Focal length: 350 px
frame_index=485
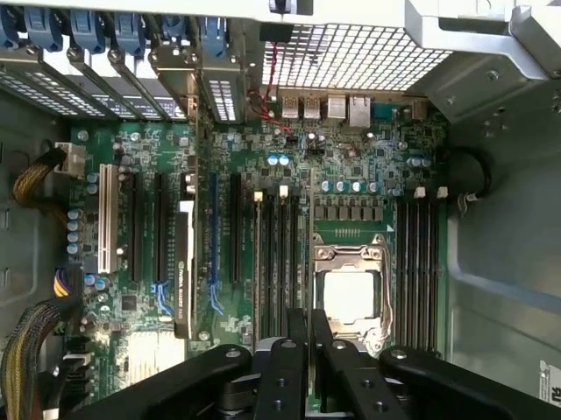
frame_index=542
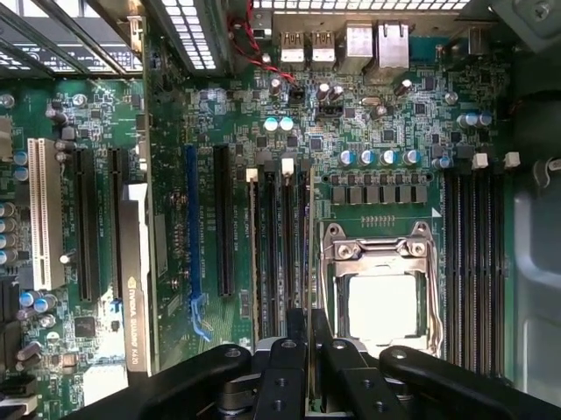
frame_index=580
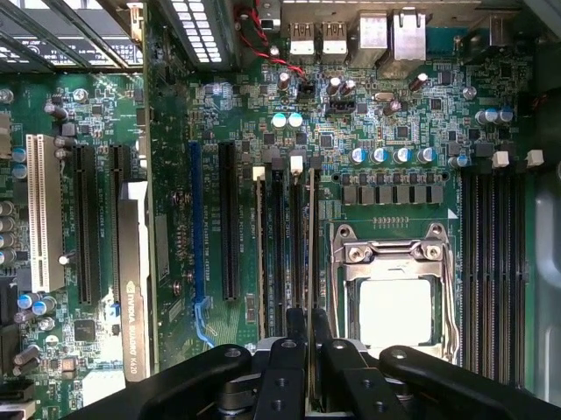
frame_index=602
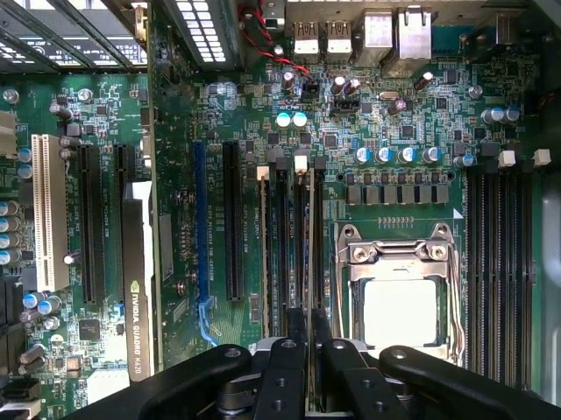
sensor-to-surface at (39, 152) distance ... 183 millimetres.
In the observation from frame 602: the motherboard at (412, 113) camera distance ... 204 millimetres.
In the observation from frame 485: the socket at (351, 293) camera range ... 291 millimetres.
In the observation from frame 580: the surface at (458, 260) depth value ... 209 millimetres.
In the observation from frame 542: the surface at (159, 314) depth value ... 145 millimetres.
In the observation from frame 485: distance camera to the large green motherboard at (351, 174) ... 299 millimetres.
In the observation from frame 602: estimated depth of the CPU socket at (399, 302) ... 199 millimetres.
